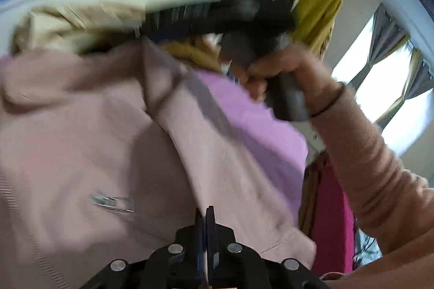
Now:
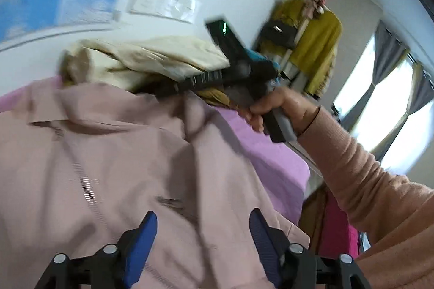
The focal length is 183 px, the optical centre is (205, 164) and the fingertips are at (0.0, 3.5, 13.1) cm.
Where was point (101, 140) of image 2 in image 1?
[31, 119]
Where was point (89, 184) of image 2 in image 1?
[6, 185]
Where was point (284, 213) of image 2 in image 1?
[285, 206]
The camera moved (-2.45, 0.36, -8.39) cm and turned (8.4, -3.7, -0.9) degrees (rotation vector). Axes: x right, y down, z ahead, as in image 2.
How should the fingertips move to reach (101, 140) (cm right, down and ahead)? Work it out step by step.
Same point in image 1: (31, 119)
Lens distortion: too large to triangulate
Estimated depth ≈ 19.3 cm
Right of the camera ≈ -12.6 cm
Down from the camera ≈ -2.8 cm
From the fingertips = (right, down, depth) - fingertips = (-12.6, -2.8, 19.3) - (0.0, 3.5, 13.1) = (-12.6, -6.3, 6.2) cm
Between the fingers? no
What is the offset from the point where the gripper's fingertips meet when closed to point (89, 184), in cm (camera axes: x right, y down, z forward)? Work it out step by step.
Same point in image 1: (6, 185)
Lens distortion: too large to triangulate
Estimated depth ≈ 15.9 cm
Right of the camera ≈ -11.8 cm
Down from the camera ≈ 2.1 cm
From the fingertips = (right, down, depth) - fingertips = (-11.8, 2.1, 15.9) - (0.0, 3.5, 13.1) = (-11.8, -1.4, 2.8) cm
Between the fingers? no
